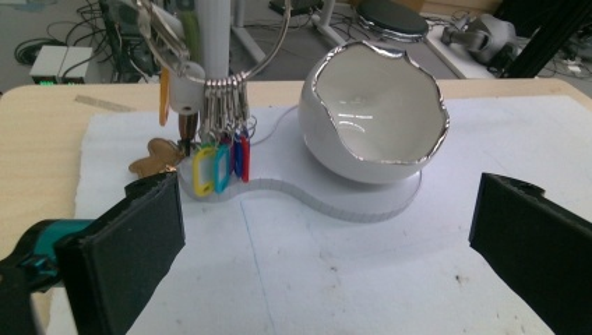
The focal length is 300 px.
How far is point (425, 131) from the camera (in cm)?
28.5
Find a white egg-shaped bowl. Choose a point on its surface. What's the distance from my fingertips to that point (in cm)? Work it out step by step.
Where the fingertips would meet: pixel (322, 187), depth ≈ 11.4 cm
White egg-shaped bowl: pixel (373, 116), depth ≈ 32.7 cm
Ahead = object depth - fingertip depth = 32.7 - 11.4 = 21.3 cm
Right of the fingertips ≈ 7.4 cm
Down from the fingertips ≈ -6.2 cm
Straight-line distance = √(ahead² + right² + down²) = √(21.3² + 7.4² + (-6.2)²) = 23.4 cm
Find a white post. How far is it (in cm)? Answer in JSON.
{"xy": [214, 35], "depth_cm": 18.0}
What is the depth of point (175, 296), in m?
0.213
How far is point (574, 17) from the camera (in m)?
1.077
